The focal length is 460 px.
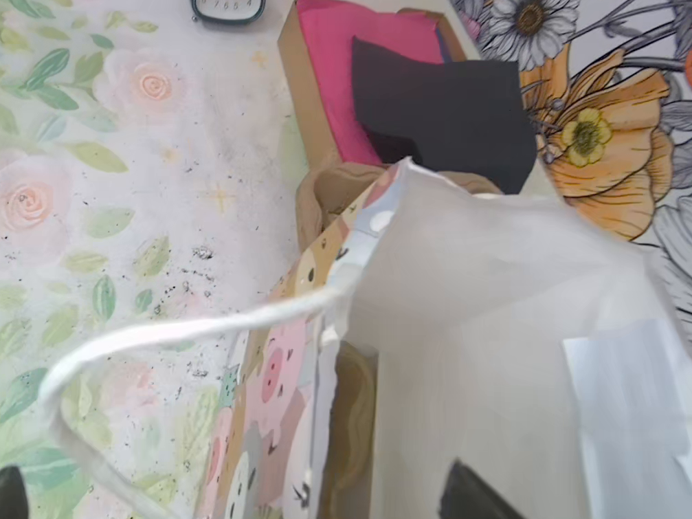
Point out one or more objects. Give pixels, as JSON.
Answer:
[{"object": "paper bag", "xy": [478, 304]}]

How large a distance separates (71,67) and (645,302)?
1.570ft

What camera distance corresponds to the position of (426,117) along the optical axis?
0.530 m

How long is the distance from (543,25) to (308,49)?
0.337 m

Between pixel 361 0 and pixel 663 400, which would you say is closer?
pixel 663 400

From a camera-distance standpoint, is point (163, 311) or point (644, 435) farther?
point (163, 311)

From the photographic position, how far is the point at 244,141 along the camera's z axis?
471 mm

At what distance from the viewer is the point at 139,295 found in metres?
0.368

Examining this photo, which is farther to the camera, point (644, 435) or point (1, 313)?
point (1, 313)

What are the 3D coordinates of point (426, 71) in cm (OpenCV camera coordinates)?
(8.7, -20.7, 56.7)

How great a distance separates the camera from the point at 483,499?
0.297ft

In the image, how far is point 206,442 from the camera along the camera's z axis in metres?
0.356

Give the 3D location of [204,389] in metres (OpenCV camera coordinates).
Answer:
(-0.118, 0.100, 0.369)

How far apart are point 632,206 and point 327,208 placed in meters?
0.372

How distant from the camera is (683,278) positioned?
0.594 m

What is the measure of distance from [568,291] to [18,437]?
1.154ft

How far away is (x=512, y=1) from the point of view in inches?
27.04

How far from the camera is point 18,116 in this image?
369mm
